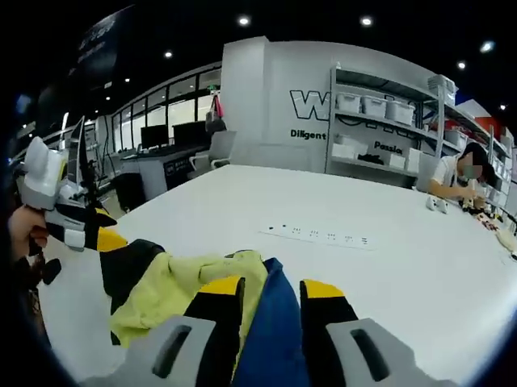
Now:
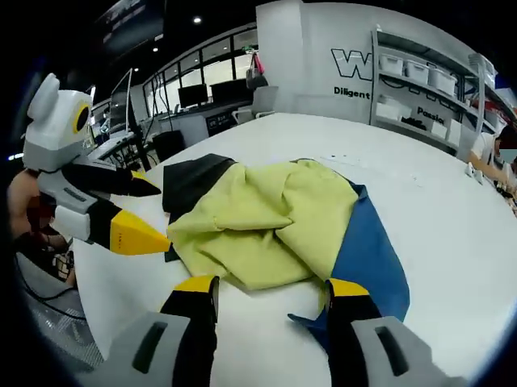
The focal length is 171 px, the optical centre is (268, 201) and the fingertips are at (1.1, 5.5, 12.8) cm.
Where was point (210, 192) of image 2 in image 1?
[139, 283]
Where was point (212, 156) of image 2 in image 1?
[142, 241]
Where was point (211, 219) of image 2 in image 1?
[139, 318]
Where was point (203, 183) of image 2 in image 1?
[134, 272]
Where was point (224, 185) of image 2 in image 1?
[151, 277]
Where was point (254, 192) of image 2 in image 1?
[175, 285]
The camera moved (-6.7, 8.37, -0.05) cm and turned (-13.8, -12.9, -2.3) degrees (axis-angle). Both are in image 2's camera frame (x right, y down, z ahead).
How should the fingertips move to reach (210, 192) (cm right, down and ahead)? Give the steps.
Same point in image 1: (139, 283)
Lens distortion: too large to triangulate
Depth by eye: about 26.3 cm
Right of the camera: about -9.3 cm
Down from the camera: about -1.5 cm
From the fingertips = (right, down, depth) - fingertips = (-9.3, -1.5, 26.3) - (1.1, 5.5, 12.8) = (-10.4, -7.0, 13.5) cm
Between the fingers? no
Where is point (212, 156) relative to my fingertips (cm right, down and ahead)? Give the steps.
Same point in image 1: (142, 241)
Lens distortion: too large to triangulate
Depth by eye: about 28.2 cm
Right of the camera: about -9.8 cm
Down from the camera: about -8.1 cm
From the fingertips = (right, down, depth) - fingertips = (-9.8, -8.1, 28.2) - (1.1, 5.5, 12.8) = (-10.9, -13.6, 15.4) cm
Between the fingers? no
